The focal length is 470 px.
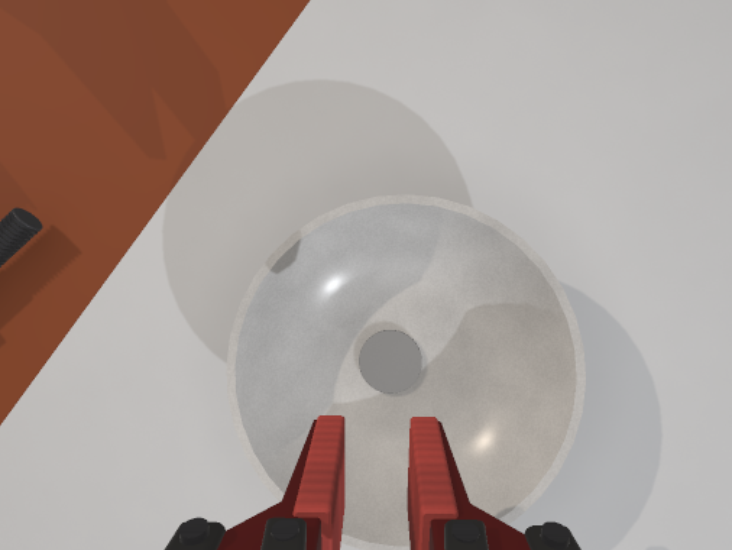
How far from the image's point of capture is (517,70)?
18.5 cm

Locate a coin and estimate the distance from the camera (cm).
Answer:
(389,361), 17.8 cm

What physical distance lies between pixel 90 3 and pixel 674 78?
0.791ft

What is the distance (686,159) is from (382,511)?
0.575 ft

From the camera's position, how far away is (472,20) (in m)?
0.19

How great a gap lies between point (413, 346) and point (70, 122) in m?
0.17

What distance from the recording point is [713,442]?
170 millimetres

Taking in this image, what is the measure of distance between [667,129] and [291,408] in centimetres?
18.0

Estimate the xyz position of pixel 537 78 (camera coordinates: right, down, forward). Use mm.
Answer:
(69, -78, 184)

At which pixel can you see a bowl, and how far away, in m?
(462,333), 0.178 m

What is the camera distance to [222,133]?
0.642 ft

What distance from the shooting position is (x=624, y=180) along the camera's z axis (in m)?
0.18

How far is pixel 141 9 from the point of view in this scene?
0.20m

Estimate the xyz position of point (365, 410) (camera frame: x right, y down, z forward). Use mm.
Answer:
(0, 53, 180)

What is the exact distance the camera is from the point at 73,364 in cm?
19.6

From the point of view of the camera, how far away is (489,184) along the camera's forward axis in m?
0.18
